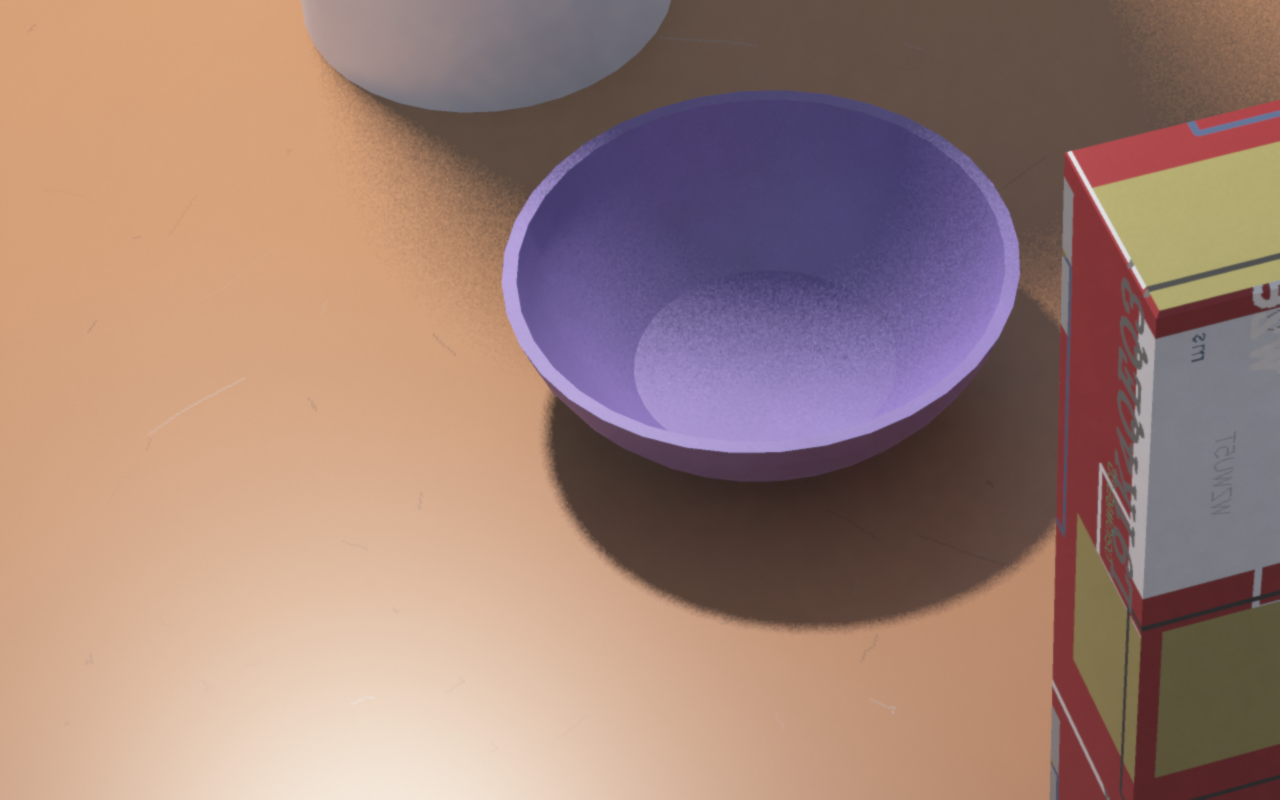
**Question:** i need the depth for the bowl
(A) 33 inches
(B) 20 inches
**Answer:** A

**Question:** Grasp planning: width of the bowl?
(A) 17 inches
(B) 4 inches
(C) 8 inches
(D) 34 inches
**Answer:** B

